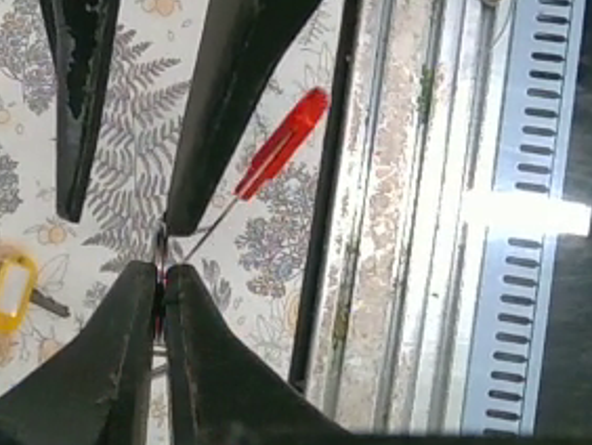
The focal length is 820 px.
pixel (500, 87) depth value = 19.7 in
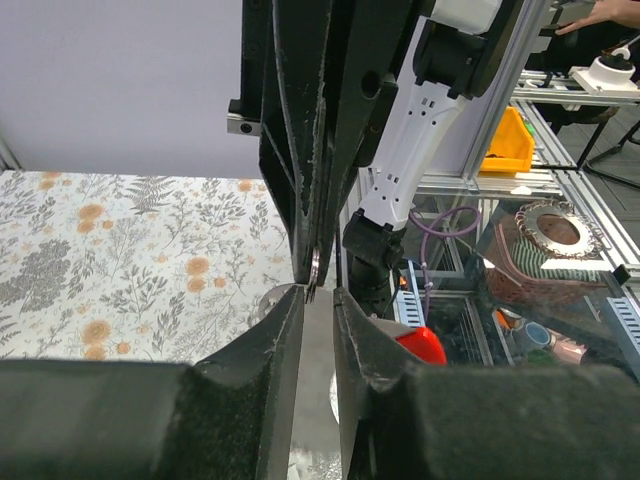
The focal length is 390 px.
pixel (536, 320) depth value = 25.2 in
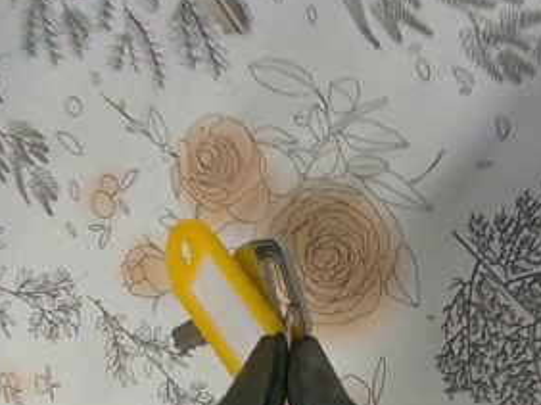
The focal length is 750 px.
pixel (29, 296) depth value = 9.7 in
